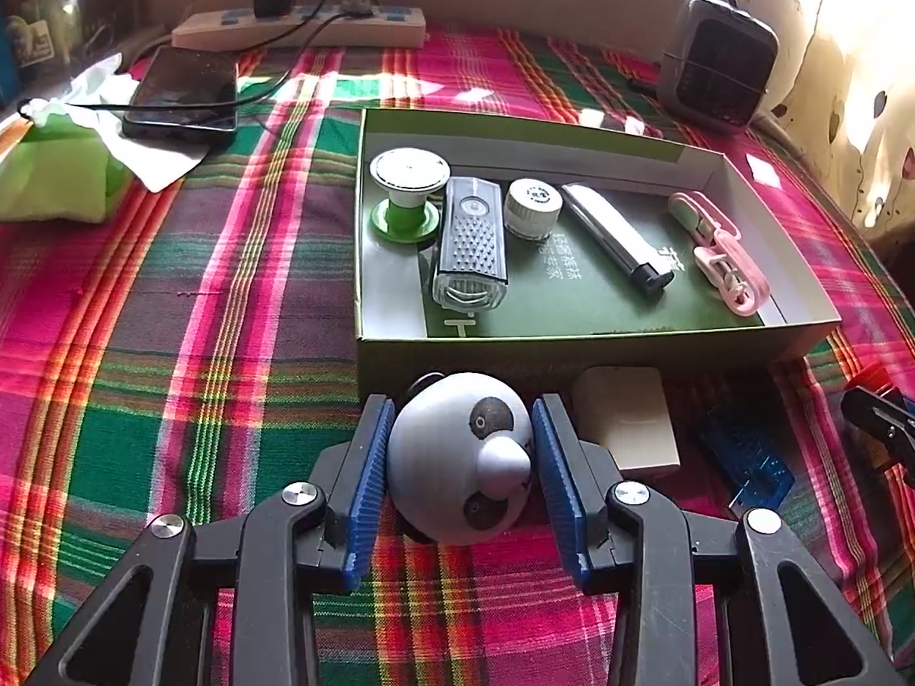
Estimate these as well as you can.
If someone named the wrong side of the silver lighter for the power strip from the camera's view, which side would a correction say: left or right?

left

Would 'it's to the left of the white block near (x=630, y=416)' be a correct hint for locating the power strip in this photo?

yes

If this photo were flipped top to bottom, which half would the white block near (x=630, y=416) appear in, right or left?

right

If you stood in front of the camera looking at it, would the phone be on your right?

yes

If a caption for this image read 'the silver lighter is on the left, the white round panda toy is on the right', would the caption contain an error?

yes

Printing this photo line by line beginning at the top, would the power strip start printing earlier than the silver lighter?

yes

